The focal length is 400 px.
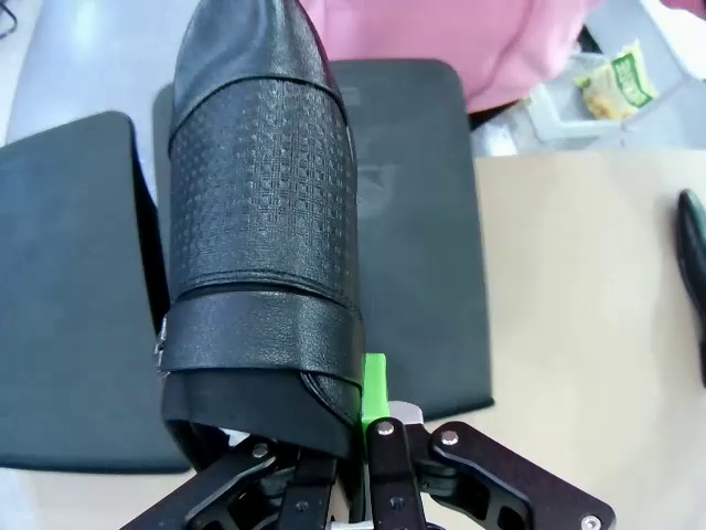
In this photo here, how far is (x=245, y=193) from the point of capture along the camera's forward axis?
101mm

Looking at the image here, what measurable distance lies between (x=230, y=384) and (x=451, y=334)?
0.681 feet

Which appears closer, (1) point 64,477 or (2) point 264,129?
(2) point 264,129

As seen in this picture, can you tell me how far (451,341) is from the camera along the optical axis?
274mm

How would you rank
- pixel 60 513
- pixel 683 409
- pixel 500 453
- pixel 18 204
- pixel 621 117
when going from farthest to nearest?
pixel 621 117 > pixel 683 409 > pixel 60 513 > pixel 18 204 > pixel 500 453

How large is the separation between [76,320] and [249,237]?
0.21m

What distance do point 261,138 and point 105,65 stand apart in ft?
5.54

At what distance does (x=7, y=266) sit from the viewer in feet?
0.70

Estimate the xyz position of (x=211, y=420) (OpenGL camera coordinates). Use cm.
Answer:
(-3.5, -3.6, -8.9)

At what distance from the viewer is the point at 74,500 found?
0.28 meters

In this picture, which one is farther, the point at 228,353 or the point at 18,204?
the point at 18,204

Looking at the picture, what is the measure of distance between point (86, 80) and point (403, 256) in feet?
5.42

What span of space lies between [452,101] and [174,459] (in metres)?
0.32

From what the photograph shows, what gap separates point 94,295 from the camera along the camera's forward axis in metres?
0.23

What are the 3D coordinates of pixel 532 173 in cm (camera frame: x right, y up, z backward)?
(18.7, 10.2, -38.4)

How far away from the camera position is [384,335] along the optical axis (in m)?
0.27

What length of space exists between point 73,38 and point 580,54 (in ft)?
7.32

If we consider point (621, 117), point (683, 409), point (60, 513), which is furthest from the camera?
point (621, 117)

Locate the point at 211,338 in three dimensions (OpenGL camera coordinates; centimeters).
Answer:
(-3.5, -1.6, -9.3)

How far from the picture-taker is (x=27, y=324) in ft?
0.72

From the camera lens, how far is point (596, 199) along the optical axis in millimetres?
391

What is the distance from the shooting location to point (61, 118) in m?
1.19

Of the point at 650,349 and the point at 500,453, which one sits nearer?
the point at 500,453
